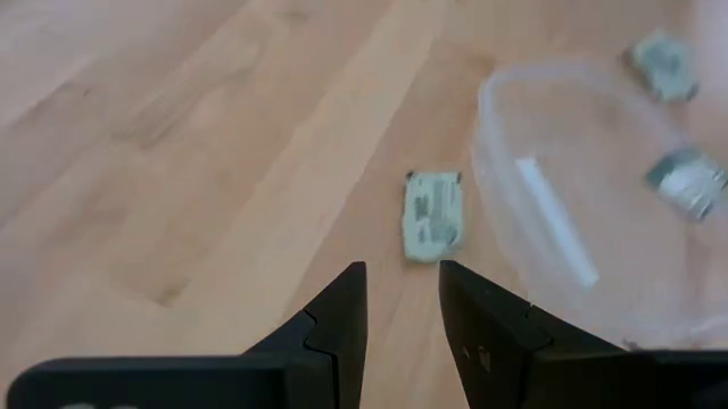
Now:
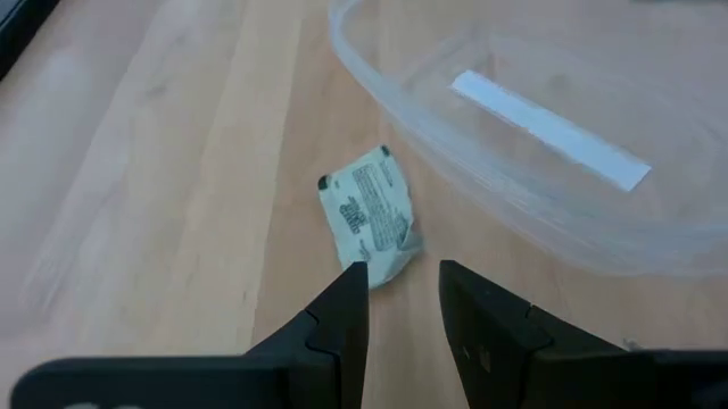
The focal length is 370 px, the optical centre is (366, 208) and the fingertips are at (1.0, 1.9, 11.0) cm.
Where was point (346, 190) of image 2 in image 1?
[425, 189]
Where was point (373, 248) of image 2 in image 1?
[429, 237]
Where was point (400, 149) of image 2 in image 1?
[468, 182]
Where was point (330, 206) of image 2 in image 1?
[410, 192]
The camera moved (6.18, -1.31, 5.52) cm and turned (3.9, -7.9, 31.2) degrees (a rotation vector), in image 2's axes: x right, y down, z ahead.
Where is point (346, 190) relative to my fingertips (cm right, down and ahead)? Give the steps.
In image 1: (425, 189)
Lens distortion: small
With the camera's turn undone = (425, 189) rotated by (-3.9, 7.9, -31.2) degrees = (464, 171)
Shift in x = 464 - 346 = 118 px
Pixels from centre = 464 - 366 = 98 px
Depth = (focal length · move right - pixels from centre · move ahead) / shift = (370 · 6.18 - 98 · 5.52) / 118 = (2286.6 - 540.96) / 118 = 1745.64 / 118 = 14.8 cm
Right of the camera = (x - centre x) · depth / focal length = (346 - 366) · 14.8 / 370 = -0.8 cm
Down from the camera = (y - centre y) · depth / focal length = (190 - 208) · 14.8 / 370 = -0.7 cm
Offset = (right, down, depth) - fingertips = (-0.8, -0.7, 14.8) - (1.0, 1.9, 11.0) = (-1.8, -2.6, 3.8) cm
Between the fingers? no
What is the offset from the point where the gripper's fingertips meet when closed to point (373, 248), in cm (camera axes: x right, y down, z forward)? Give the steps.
In image 1: (429, 237)
Lens distortion: small
With the camera's turn undone = (429, 237) rotated by (-3.9, 7.9, -31.2) degrees = (494, 210)
Shift in x = 494 - 373 = 121 px
Pixels from centre = 494 - 366 = 128 px
Depth = (focal length · move right - pixels from centre · move ahead) / shift = (370 · 6.18 - 128 · 5.52) / 121 = (2286.6 - 706.56) / 121 = 1580.04 / 121 = 13.1 cm
Right of the camera = (x - centre x) · depth / focal length = (373 - 366) · 13.1 / 370 = 0.2 cm
Down from the camera = (y - centre y) · depth / focal length = (248 - 208) · 13.1 / 370 = 1.4 cm
Offset = (right, down, depth) - fingertips = (0.2, 1.4, 13.1) - (1.0, 1.9, 11.0) = (-0.8, -0.5, 2.1) cm
Between the fingers? no
